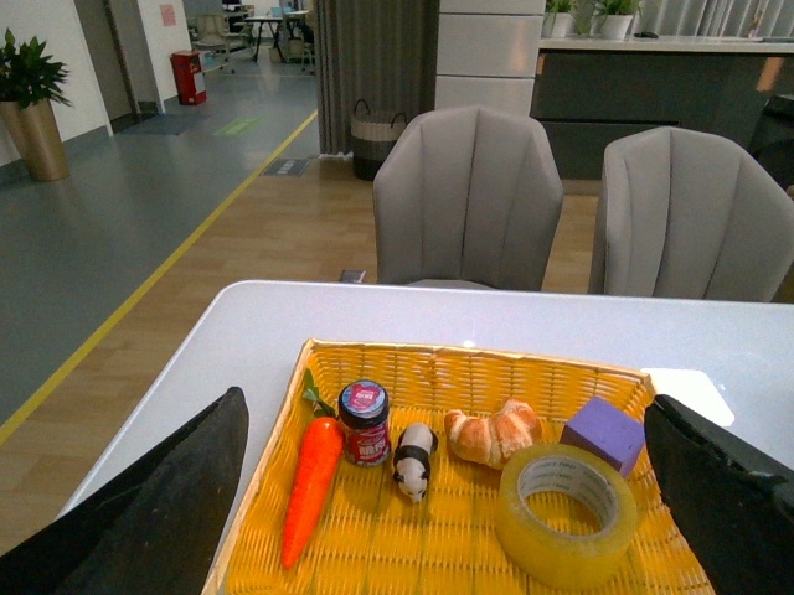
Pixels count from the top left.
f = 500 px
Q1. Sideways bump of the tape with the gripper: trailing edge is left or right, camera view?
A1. left

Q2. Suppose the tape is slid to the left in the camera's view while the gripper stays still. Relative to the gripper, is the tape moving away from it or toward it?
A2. toward it

